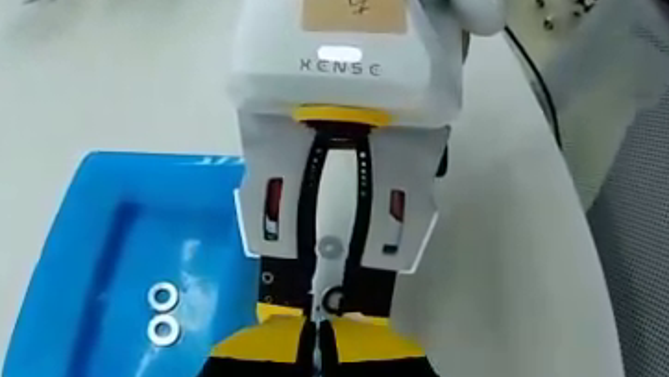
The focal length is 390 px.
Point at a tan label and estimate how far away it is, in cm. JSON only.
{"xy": [337, 2], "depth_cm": 9.2}
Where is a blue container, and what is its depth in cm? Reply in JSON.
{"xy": [145, 218], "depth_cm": 25.5}
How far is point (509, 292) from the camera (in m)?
0.215
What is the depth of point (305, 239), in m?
0.159
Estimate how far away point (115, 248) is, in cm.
23.8
